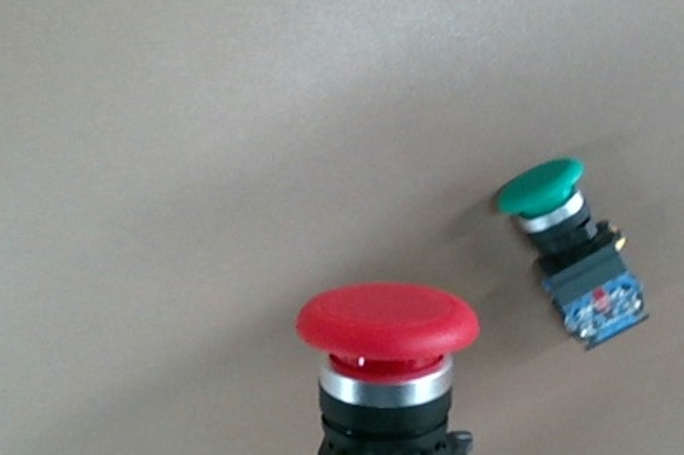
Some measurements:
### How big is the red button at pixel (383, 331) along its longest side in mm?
38

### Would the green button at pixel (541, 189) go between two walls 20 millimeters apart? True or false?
false

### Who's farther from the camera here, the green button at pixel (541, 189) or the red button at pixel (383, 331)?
green button

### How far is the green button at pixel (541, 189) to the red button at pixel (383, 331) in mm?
156

